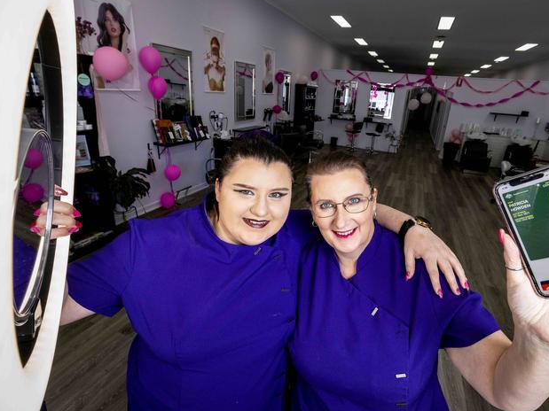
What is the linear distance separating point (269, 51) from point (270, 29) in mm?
480

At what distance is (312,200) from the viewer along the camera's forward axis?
1.18 meters

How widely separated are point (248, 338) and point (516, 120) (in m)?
11.6

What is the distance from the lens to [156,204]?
15.9 feet

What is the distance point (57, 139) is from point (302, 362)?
0.96 metres

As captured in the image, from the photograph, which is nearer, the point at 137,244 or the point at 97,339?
the point at 137,244

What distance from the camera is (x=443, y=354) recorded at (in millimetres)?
2420

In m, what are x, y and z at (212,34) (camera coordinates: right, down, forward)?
(-1.10, -3.02, 5.41)

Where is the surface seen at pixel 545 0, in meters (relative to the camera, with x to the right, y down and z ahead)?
(4.49, -3.41, 5.17)

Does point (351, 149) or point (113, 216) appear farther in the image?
point (351, 149)

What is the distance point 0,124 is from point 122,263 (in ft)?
2.58

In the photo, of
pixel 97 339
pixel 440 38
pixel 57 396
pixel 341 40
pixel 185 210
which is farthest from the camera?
pixel 341 40

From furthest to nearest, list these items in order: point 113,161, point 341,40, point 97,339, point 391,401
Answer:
point 341,40 → point 113,161 → point 97,339 → point 391,401

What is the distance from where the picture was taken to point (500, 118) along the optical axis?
957 cm

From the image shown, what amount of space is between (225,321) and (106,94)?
378cm

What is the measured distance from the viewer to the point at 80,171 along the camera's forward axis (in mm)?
3187

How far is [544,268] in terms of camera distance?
2.09ft

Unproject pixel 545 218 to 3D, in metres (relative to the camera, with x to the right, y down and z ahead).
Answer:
(0.58, 0.03, 0.66)

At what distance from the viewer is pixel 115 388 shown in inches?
77.0

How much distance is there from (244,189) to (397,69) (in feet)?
72.8

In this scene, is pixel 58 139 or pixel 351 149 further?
pixel 351 149

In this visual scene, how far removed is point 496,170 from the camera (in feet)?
29.8

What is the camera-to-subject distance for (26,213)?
0.49m
